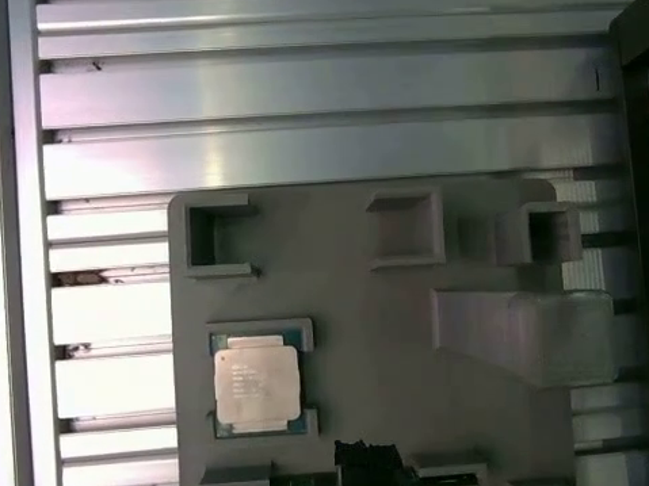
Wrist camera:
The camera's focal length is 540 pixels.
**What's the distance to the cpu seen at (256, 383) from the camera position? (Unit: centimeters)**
About 27 cm.

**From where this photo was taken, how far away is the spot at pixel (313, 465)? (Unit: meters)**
About 0.29 m.

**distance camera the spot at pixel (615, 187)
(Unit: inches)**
About 12 in.

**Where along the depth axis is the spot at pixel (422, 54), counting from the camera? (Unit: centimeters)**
About 31 cm.

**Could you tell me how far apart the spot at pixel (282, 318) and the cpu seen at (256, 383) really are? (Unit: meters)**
About 0.04 m.

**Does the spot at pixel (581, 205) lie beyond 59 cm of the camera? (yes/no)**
No.

